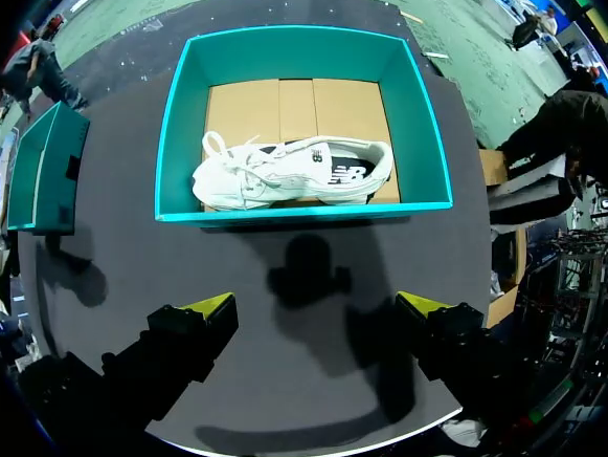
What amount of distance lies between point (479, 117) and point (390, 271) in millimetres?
1858

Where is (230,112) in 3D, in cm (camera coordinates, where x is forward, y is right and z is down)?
(35.9, -14.0, -21.3)

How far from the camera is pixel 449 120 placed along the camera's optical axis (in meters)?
0.400

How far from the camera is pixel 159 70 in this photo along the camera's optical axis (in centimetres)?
104.3

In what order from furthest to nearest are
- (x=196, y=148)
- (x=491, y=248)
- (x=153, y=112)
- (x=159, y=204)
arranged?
(x=491, y=248) → (x=153, y=112) → (x=196, y=148) → (x=159, y=204)

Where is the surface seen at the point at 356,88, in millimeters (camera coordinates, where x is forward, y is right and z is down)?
(376, 103, -282)

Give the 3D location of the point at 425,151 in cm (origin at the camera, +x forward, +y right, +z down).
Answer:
(27.7, 17.8, -11.2)

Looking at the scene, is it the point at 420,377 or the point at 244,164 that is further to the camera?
the point at 420,377

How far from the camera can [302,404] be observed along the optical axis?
0.350 m

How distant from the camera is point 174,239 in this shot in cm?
34.8

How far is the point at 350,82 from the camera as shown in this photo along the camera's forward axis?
1.232 ft

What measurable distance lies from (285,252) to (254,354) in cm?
20.0

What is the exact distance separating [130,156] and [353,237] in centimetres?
48.3

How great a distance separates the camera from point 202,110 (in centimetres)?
33.5

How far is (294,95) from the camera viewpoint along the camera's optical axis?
0.367 metres

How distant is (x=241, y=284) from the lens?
35.4cm

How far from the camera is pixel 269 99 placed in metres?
0.364

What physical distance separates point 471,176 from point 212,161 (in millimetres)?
530

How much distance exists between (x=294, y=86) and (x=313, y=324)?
44.2 centimetres

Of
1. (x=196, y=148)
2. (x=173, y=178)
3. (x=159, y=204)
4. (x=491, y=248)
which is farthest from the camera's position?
(x=491, y=248)

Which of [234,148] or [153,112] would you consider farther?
[153,112]

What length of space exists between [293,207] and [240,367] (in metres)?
0.312

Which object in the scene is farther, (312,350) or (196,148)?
(312,350)
